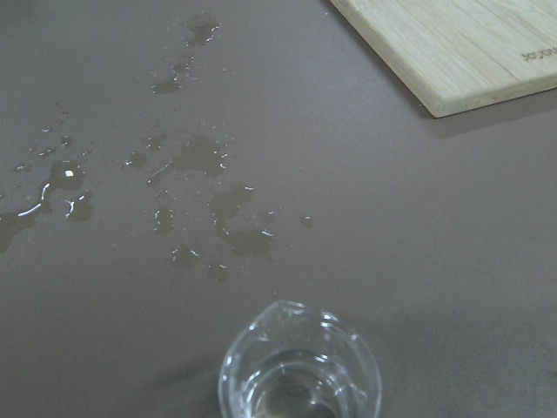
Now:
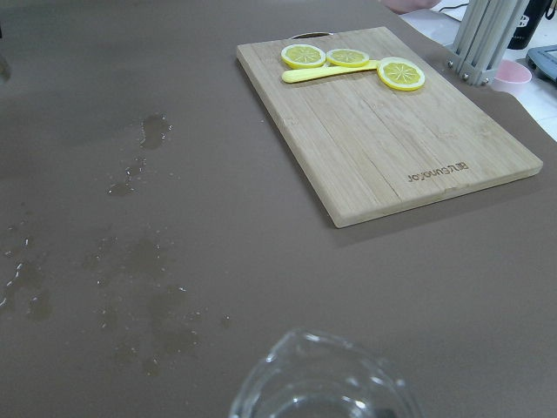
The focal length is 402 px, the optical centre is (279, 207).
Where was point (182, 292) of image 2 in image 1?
[249, 190]
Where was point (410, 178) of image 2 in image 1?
[524, 56]
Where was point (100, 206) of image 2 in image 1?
[144, 104]
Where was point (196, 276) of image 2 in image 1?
[264, 173]
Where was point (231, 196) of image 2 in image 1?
[297, 89]
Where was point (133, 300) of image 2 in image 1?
[190, 199]
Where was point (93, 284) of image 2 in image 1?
[142, 183]
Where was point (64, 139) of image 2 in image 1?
[100, 41]
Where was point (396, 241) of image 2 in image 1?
[514, 130]
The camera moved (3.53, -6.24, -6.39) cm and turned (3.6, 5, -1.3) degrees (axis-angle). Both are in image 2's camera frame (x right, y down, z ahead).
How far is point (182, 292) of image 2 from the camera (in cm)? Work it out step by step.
In image 1: (249, 190)
Lens distortion: small
With the camera's turn undone = (249, 190) rotated by (-3.6, -5, 1.3) degrees = (214, 214)
Parallax in y = 214 - 292 = -78 px
Pixels from centre = 214 - 207 = 7 px
Depth = (focal length * move down - pixels from centre * move ahead) / parallax = (402 * (-6.24) - 7 * (-6.39)) / (-78) = (-2508.48 - (-44.73)) / (-78) = -2463.75 / (-78) = 31.6 cm
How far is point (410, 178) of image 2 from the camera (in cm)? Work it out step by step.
In image 1: (524, 56)
Lens distortion: small
With the camera's turn undone = (524, 56) rotated by (-3.6, -5, 1.3) degrees = (477, 95)
Parallax in y = 95 - 178 = -83 px
Pixels from centre = 95 - 207 = -112 px
Depth = (focal length * move down - pixels from centre * move ahead) / parallax = (402 * (-6.24) - (-112) * (-6.39)) / (-83) = (-2508.48 - 715.68) / (-83) = -3224.16 / (-83) = 38.8 cm
